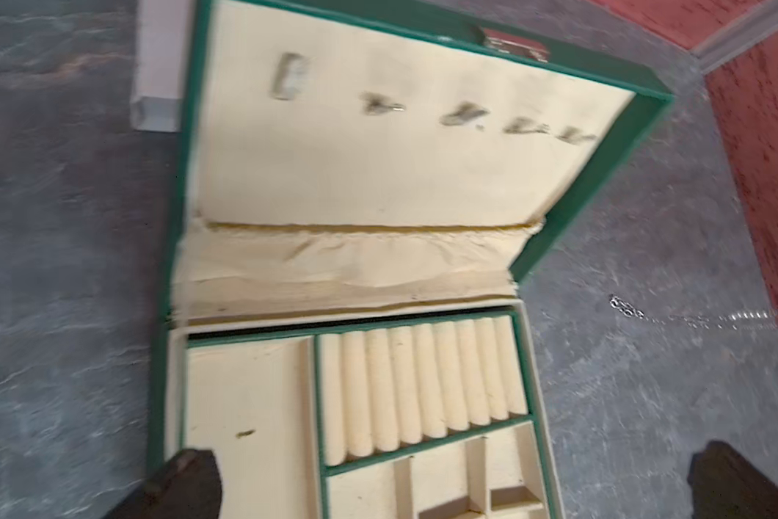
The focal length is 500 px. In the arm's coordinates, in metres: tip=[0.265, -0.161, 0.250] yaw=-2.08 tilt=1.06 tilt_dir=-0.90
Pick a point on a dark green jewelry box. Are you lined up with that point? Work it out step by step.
Dark green jewelry box: pixel (401, 138)
Where the gripper would land, going straight down: (210, 463)
Error right in the image ~ 0.032 m
Error up in the image ~ 0.130 m
Image right, in the arm's axes = (cos(yaw), sin(yaw)) = (cos(-2.08), sin(-2.08)) = (-0.487, -0.873)
Image up, in the arm's axes = (-sin(yaw), cos(yaw)) = (0.873, -0.487)
Move = error right * image right + error up * image up = 0.032 * (-0.487, -0.873) + 0.130 * (0.873, -0.487) = (0.098, -0.091) m
Goal = tip + move = (0.265, -0.161) + (0.098, -0.091) = (0.363, -0.252) m
Length of the move = sqrt(0.098**2 + (-0.091)**2) = 0.134 m
Lined up (within 0.02 m)? 0.134 >= 0.02, so no
